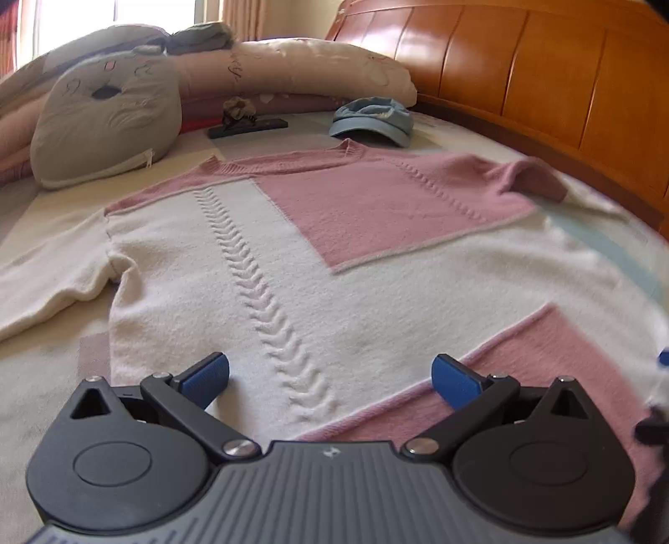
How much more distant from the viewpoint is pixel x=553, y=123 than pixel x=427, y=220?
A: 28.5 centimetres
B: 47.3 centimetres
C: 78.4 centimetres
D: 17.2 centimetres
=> A
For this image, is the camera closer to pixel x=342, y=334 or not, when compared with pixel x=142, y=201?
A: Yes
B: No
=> A
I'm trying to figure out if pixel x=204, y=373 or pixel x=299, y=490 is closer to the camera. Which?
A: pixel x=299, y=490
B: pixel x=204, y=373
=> A
